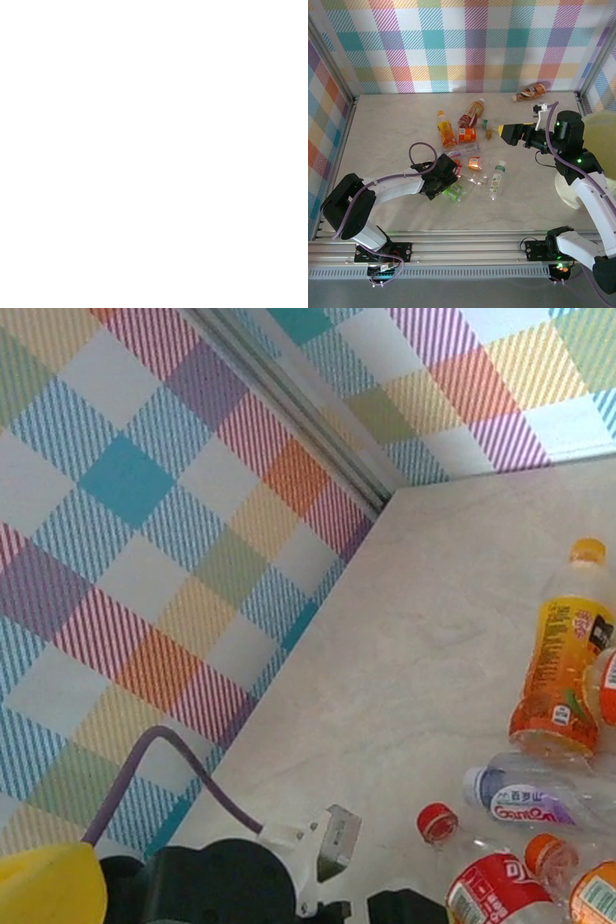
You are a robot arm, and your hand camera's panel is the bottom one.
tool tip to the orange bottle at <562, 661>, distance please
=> Approximately 15.1 inches
